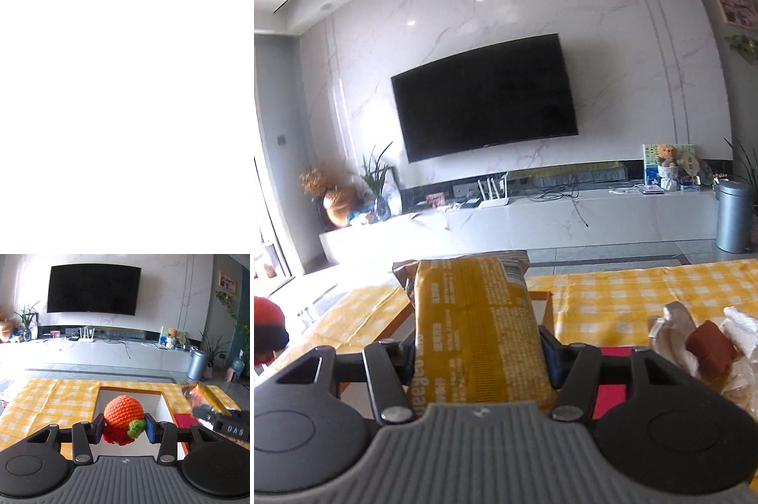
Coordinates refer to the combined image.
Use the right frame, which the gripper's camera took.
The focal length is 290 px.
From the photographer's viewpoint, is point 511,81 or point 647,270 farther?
point 511,81

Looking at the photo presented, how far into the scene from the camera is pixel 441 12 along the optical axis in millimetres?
1519

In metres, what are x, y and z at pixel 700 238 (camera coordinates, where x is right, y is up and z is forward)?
(1.267, 0.096, 1.594)

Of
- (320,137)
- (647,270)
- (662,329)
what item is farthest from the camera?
(320,137)

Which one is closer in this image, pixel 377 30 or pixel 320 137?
pixel 377 30

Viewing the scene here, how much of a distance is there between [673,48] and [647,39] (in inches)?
7.53

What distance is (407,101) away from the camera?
5.766ft

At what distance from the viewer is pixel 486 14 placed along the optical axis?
4.898 feet

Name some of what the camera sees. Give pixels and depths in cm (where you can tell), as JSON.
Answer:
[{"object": "brown-red block", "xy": [711, 349], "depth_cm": 29.2}, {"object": "yellow snack packet", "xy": [476, 330]}]

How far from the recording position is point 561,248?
71.56 inches

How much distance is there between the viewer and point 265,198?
1.907 meters

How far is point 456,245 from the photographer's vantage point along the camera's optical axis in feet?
6.472

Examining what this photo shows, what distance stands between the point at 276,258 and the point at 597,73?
3144 mm

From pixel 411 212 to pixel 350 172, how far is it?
74.0 centimetres

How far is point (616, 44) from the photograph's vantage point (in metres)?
1.429

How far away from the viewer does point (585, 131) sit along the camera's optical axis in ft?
5.695

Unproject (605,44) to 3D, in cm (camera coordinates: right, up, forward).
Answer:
(66.9, 134.4, 144.6)

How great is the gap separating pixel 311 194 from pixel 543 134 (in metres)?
1.944
